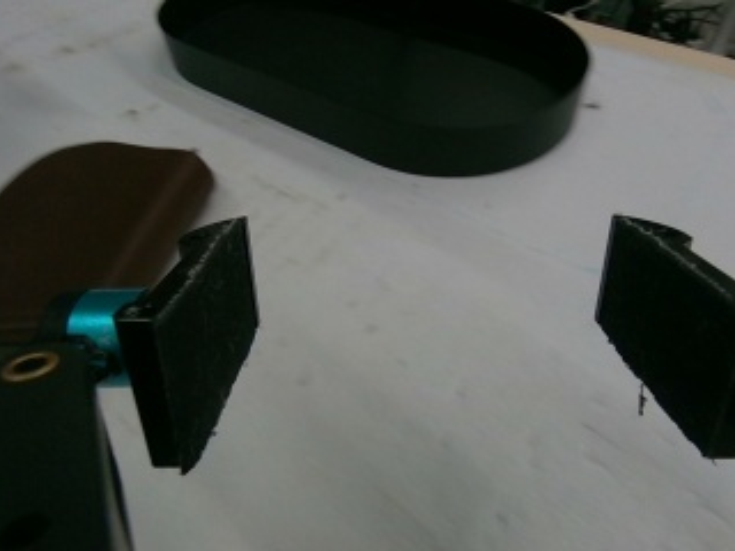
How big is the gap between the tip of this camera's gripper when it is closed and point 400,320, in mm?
85

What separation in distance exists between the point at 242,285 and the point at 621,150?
230 mm

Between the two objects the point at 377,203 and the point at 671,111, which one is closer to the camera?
the point at 377,203

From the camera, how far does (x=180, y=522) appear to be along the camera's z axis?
0.153m

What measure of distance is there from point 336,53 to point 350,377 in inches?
10.02

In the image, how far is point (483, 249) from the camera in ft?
0.714

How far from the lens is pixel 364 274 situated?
0.213m

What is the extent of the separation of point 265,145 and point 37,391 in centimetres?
23.5

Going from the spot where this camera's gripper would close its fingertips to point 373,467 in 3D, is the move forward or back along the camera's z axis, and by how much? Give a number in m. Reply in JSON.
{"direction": "forward", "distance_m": 0.047}

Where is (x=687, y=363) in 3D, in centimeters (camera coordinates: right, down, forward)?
(5.6, 1.5, 8.4)

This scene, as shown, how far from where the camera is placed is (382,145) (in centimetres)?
25.2

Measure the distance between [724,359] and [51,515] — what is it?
90mm

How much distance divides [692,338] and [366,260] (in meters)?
0.147

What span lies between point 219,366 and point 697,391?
0.276ft

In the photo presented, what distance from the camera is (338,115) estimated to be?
25.6 cm

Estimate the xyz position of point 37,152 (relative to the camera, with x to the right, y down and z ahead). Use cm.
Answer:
(-18.8, -7.0, 29.1)

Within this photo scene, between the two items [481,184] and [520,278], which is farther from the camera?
[481,184]

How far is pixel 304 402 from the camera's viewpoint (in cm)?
17.6

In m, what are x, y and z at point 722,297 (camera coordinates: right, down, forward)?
(0.056, 0.003, 0.076)

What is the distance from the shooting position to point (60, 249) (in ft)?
0.643

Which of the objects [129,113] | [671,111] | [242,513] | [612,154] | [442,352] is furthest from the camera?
[129,113]

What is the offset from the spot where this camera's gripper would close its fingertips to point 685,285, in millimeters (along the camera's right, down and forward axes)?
(42, -5, -28)

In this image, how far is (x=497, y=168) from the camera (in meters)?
0.249

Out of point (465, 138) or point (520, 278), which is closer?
point (520, 278)

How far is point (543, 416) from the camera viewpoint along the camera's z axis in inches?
6.52

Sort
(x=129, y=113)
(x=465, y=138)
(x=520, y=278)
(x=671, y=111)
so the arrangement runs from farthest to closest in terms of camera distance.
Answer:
(x=129, y=113) > (x=671, y=111) > (x=465, y=138) > (x=520, y=278)

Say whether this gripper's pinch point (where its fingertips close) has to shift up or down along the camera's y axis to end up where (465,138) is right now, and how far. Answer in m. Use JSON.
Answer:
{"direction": "up", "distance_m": 0.071}
